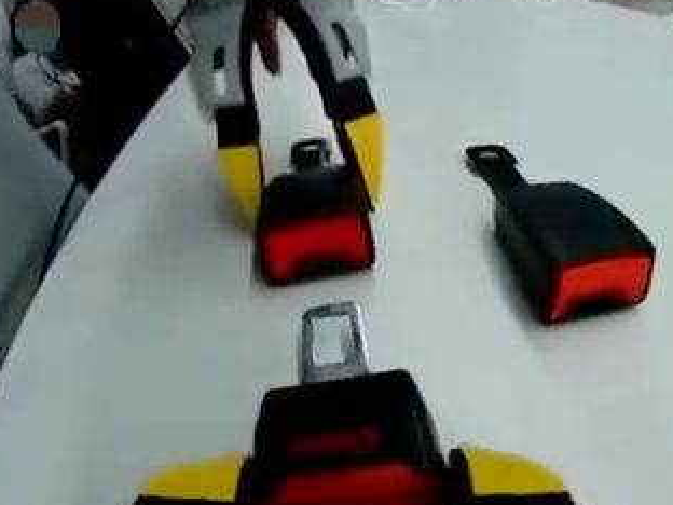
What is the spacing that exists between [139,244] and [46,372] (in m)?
0.10

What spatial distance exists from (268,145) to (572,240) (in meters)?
0.26

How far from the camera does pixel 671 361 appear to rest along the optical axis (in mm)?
133

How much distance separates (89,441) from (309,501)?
0.326ft

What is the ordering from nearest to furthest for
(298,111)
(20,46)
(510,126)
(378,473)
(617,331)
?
(378,473), (617,331), (510,126), (298,111), (20,46)

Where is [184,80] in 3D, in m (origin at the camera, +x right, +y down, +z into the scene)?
(-0.237, -0.267, 0.646)

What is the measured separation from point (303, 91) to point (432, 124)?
181 mm

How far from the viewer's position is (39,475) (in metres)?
0.13

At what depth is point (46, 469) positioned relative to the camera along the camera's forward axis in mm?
133

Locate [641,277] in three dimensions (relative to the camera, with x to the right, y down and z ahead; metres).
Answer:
(0.115, 0.009, 0.143)

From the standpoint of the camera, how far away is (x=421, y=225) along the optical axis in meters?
0.23

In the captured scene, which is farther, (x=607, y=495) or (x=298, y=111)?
(x=298, y=111)

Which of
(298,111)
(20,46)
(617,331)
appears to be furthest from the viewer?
(20,46)

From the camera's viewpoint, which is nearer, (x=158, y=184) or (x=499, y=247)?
(x=499, y=247)

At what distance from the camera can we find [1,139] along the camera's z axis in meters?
0.27

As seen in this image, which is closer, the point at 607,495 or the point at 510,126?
the point at 607,495

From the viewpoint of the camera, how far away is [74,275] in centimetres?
23.8

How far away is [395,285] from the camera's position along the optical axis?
0.632 feet

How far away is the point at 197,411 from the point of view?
0.499 ft

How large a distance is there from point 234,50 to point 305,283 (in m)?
0.13

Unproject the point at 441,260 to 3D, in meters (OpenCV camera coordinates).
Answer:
(0.047, 0.003, 0.202)

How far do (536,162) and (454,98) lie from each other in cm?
14.3

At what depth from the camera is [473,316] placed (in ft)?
0.56
